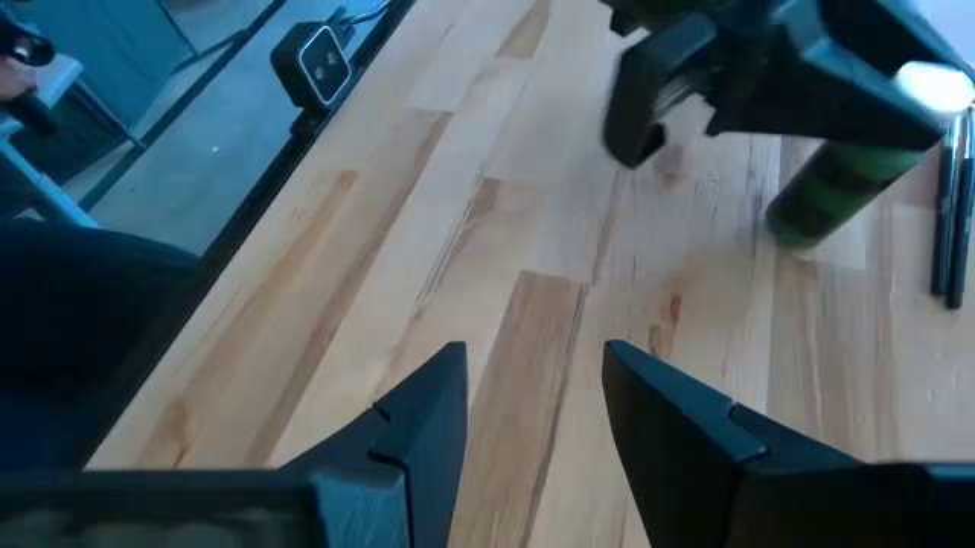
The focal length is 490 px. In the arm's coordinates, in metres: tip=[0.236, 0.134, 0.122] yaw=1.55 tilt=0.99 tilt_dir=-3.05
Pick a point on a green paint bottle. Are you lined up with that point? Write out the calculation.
Green paint bottle: pixel (847, 172)
Spot straight below the gripper: (573, 487)
Gap right in the picture ≈ 0.134 m
Gap up in the picture ≈ 0.114 m
Picture right, in the arm's axes = (cos(yaw), sin(yaw)) = (cos(1.55), sin(1.55)) = (0.021, 1.000)
Picture up, in the arm's axes = (-sin(yaw), cos(yaw)) = (-1.000, 0.021)
Move = gap right · picture right + gap up · picture up = 0.134 · (0.021, 1.000) + 0.114 · (-1.000, 0.021) = (-0.111, 0.136) m
New position = tip + move = (0.236, 0.134) + (-0.111, 0.136) = (0.125, 0.270) m
Length of the move = √((-0.111)² + 0.136²) = 0.176 m
Lined up (within 0.02 m)? 0.176 ≥ 0.02, so no
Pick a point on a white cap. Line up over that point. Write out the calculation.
White cap: pixel (936, 84)
Spot straight below the gripper: (573, 487)
Gap right in the picture ≈ 0.150 m
Gap up in the picture ≈ 0.116 m
Picture right, in the arm's axes = (cos(yaw), sin(yaw)) = (cos(1.55), sin(1.55)) = (0.021, 1.000)
Picture up, in the arm's axes = (-sin(yaw), cos(yaw)) = (-1.000, 0.021)
Move = gap right · picture right + gap up · picture up = 0.150 · (0.021, 1.000) + 0.116 · (-1.000, 0.021) = (-0.113, 0.152) m
New position = tip + move = (0.236, 0.134) + (-0.113, 0.152) = (0.123, 0.286) m
Length of the move = √((-0.113)² + 0.152²) = 0.189 m
Lined up to begin with (within 0.02 m)? 0.189 ≥ 0.02, so no
